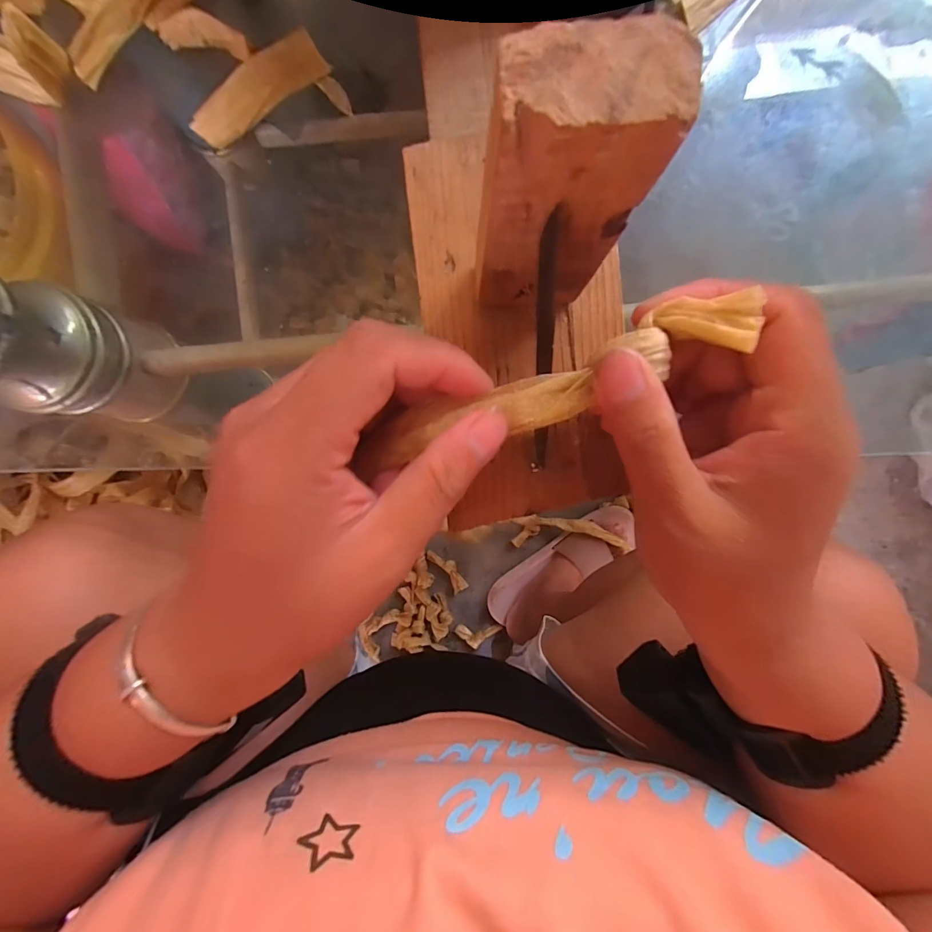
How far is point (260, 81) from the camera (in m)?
0.203
